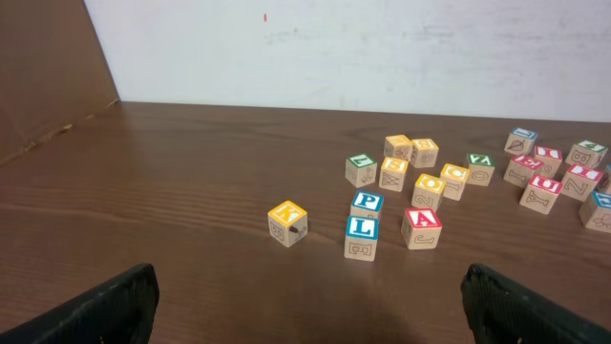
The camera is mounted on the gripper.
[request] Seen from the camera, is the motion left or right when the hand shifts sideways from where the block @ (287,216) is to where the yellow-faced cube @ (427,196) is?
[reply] Right.
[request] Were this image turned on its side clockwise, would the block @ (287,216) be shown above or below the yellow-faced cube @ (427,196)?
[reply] Above.
